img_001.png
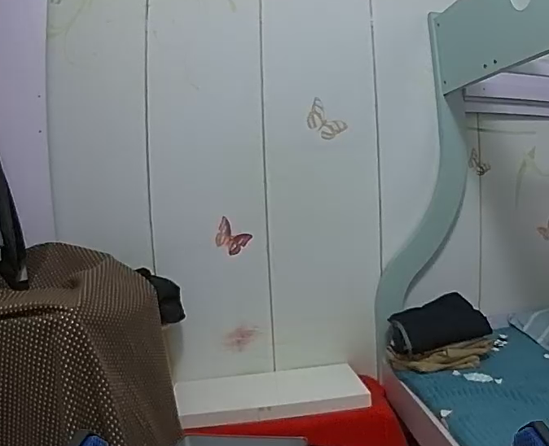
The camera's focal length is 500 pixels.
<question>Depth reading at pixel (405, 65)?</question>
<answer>1.77 m</answer>
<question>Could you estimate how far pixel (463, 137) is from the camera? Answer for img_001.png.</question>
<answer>1.77 m</answer>
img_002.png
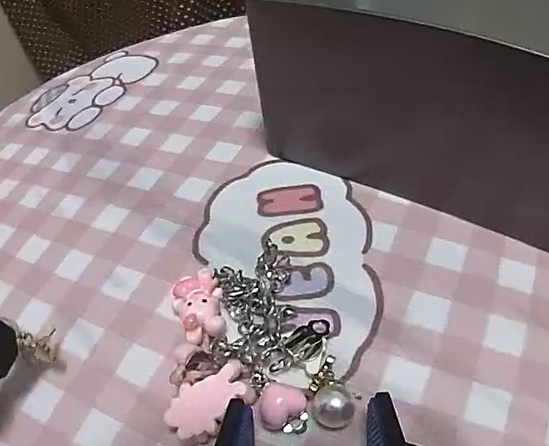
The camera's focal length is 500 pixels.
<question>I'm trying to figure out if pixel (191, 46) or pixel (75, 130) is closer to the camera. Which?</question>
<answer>pixel (75, 130)</answer>
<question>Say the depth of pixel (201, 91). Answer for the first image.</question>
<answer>1.72 m</answer>
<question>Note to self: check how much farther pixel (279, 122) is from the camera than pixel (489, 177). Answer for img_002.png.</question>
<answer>0.04 m</answer>
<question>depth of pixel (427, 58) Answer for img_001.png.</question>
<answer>1.77 m</answer>
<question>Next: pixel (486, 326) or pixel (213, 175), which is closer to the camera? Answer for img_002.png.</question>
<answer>pixel (486, 326)</answer>
